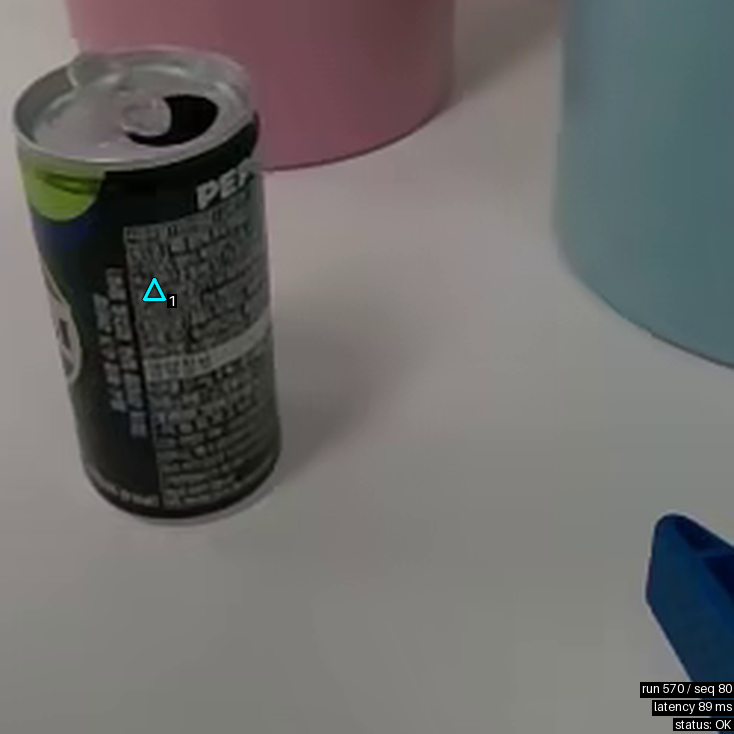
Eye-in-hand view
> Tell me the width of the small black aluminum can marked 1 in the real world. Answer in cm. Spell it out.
Five centimetres
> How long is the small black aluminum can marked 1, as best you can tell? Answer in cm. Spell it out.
Eleven centimetres
